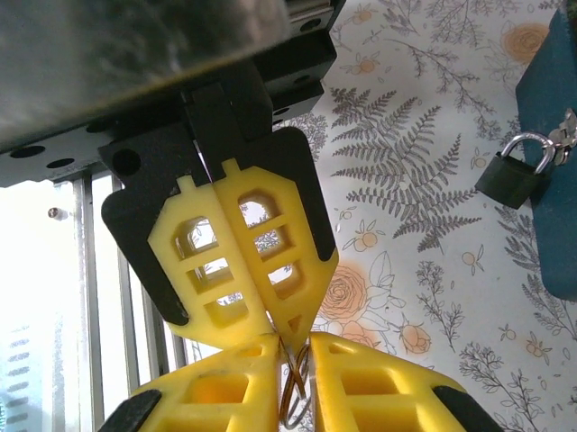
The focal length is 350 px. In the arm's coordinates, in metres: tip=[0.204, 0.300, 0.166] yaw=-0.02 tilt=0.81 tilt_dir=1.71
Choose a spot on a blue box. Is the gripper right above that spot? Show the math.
Blue box: pixel (550, 162)
Spot straight below the gripper: (332, 348)
Error right in the image ≈ 0.141 m
Error up in the image ≈ 0.103 m
Image right, in the arm's axes = (cos(yaw), sin(yaw)) = (cos(-0.02), sin(-0.02)) = (1.000, -0.020)
Image up, in the arm's axes = (-sin(yaw), cos(yaw)) = (0.020, 1.000)
Move = error right · image right + error up · image up = 0.141 · (1.000, -0.020) + 0.103 · (0.020, 1.000) = (0.143, 0.100) m
Target = tip + move = (0.204, 0.300) + (0.143, 0.100) = (0.347, 0.400) m
Distance to move = √(0.143² + 0.100²) = 0.174 m
Lined up (within 0.02 m)? 0.174 ≥ 0.02, so no
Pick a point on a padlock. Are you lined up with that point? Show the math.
Padlock: pixel (509, 173)
Spot straight below the gripper: (332, 348)
Error right in the image ≈ 0.122 m
Error up in the image ≈ 0.102 m
Image right, in the arm's axes = (cos(yaw), sin(yaw)) = (cos(-0.02), sin(-0.02)) = (1.000, -0.020)
Image up, in the arm's axes = (-sin(yaw), cos(yaw)) = (0.020, 1.000)
Move = error right · image right + error up · image up = 0.122 · (1.000, -0.020) + 0.102 · (0.020, 1.000) = (0.124, 0.100) m
Target = tip + move = (0.204, 0.300) + (0.124, 0.100) = (0.328, 0.400) m
Distance to move = √(0.124² + 0.100²) = 0.159 m
Lined up (within 0.02 m)? 0.159 ≥ 0.02, so no
